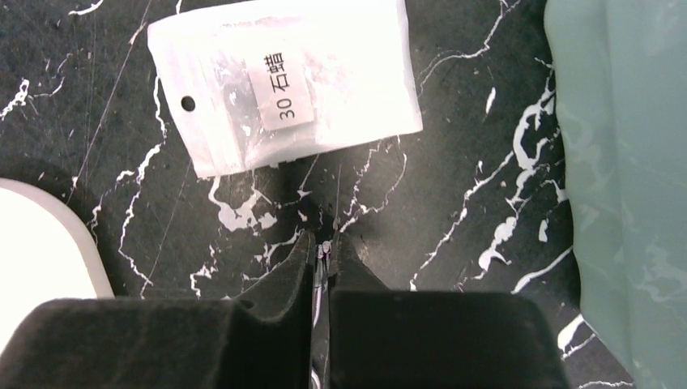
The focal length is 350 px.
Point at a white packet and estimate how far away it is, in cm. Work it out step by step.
Location: (289, 69)
Opposite edges: (167, 101), (408, 50)
Size in pixels = sqrt((408 - 167)^2 + (101 - 50)^2) = 246 px
Real size ≈ 9.5 cm
Distance = focal length * real size / size in pixels = 350 * 9.5 / 246 = 13.5 cm
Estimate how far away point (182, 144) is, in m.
0.141
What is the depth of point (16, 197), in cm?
13.0
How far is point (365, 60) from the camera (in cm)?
13.5
